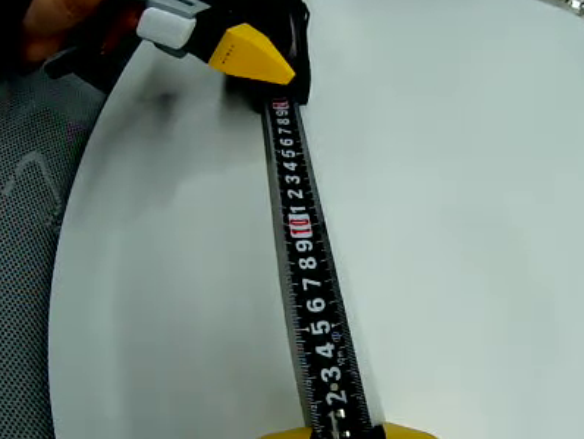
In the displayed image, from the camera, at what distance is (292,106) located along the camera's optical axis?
199mm

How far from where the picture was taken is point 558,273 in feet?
0.417

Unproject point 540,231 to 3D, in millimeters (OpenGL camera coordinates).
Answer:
(145, -1, -141)

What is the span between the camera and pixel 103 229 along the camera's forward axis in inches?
7.43

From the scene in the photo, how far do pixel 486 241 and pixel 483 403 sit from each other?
0.086m

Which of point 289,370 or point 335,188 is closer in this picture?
point 289,370

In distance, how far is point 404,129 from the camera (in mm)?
187

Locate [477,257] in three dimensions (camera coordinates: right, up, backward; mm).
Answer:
(96, -17, -140)

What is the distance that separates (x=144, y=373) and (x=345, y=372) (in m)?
0.108

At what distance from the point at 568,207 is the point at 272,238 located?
7.55 inches

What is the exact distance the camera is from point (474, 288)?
133mm

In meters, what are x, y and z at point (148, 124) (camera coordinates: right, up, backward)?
(-0.122, 0.083, -0.235)

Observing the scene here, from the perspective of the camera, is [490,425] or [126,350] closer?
[490,425]

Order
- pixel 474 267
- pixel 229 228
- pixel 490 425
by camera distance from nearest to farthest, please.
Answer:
pixel 490 425 < pixel 474 267 < pixel 229 228

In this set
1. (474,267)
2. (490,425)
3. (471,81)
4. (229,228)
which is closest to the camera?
(490,425)

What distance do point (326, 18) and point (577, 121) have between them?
0.265 metres

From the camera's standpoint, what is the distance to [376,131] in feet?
0.620

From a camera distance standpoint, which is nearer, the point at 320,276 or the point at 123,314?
the point at 320,276

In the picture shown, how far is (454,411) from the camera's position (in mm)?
106

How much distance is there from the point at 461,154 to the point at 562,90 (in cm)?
18.8

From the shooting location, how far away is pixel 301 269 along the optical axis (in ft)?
0.429

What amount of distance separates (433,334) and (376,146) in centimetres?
11.5

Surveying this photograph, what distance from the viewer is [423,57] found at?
0.751 feet
